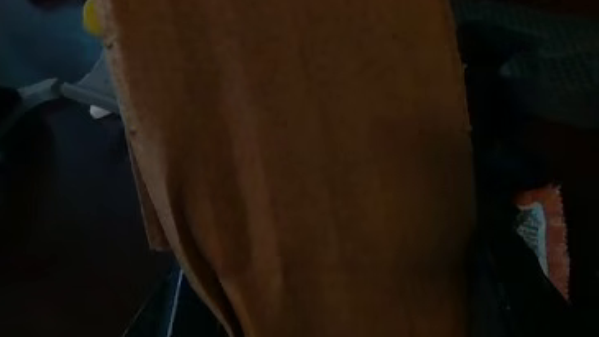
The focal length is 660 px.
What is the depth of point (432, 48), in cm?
7.6
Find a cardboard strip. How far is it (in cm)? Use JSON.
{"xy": [273, 58], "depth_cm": 7.1}
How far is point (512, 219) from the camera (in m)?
0.188
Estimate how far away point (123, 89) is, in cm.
6.8
